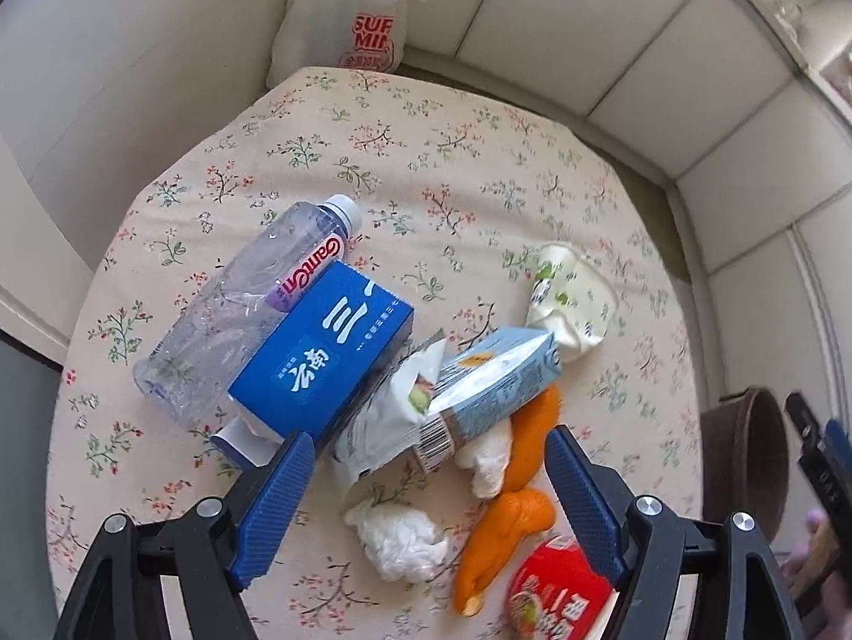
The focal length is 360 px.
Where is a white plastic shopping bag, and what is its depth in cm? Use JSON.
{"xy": [362, 35], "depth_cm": 52.3}
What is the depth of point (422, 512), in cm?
20.4
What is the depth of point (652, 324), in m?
0.355
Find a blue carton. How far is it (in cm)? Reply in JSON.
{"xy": [346, 329], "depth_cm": 20.0}
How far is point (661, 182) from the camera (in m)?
0.965
